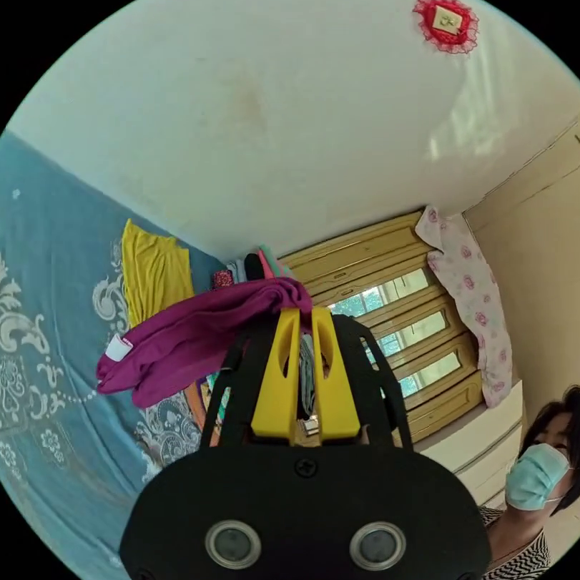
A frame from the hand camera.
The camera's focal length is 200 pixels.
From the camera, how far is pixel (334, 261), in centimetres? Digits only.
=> 175.1
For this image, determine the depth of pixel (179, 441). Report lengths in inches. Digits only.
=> 17.6
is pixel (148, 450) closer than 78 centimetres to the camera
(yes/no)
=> Yes
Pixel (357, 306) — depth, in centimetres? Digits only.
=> 166.1
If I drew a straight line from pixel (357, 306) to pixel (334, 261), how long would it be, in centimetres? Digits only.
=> 44.4
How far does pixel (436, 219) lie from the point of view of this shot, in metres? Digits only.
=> 1.639
